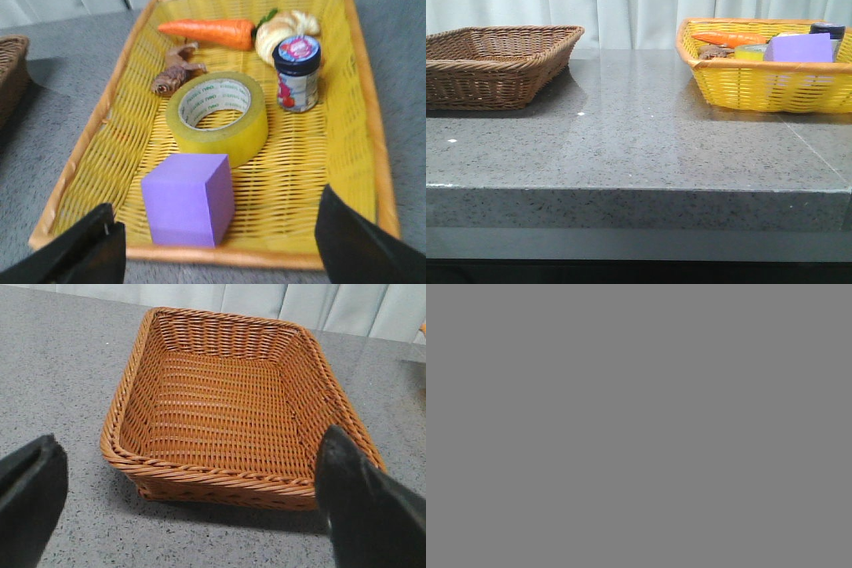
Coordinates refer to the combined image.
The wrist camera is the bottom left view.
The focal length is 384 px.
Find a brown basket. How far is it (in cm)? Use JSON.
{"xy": [232, 408], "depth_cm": 47.3}
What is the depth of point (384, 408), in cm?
54.7
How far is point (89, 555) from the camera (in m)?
0.30
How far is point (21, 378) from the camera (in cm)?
48.3
